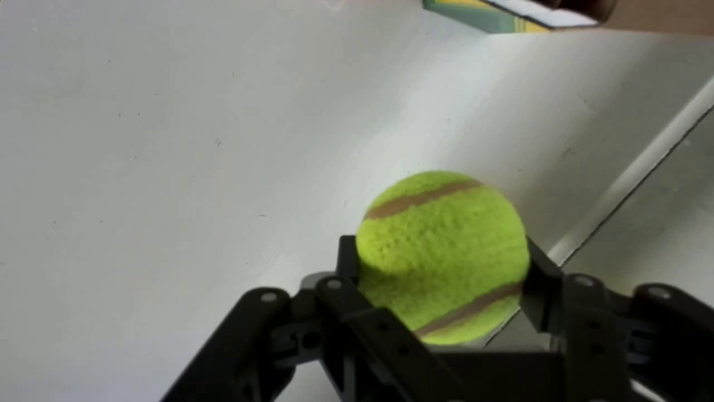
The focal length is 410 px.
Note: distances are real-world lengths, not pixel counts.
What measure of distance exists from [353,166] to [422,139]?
5.8cm

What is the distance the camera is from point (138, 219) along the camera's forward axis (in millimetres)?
327

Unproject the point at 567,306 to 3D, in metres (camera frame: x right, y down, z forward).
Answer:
(0.054, 0.027, 0.106)

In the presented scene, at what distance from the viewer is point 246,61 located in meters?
0.290

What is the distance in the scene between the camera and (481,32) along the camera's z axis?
29.5 cm

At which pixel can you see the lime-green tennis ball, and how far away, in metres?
(445, 250), 0.137 metres

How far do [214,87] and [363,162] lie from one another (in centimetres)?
12.3

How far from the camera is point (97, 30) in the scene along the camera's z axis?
27.4 centimetres

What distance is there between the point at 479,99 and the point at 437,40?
0.182 feet

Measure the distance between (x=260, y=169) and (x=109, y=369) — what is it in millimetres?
250

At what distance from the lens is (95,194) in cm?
31.7

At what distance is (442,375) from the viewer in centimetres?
7.7

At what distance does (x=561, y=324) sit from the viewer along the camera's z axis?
0.103 m

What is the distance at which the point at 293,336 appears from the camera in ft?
0.371

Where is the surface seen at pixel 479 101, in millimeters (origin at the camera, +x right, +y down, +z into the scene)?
(93, -78, 315)

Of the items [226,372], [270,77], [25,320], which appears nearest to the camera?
[226,372]

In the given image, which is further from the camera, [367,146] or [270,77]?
[367,146]
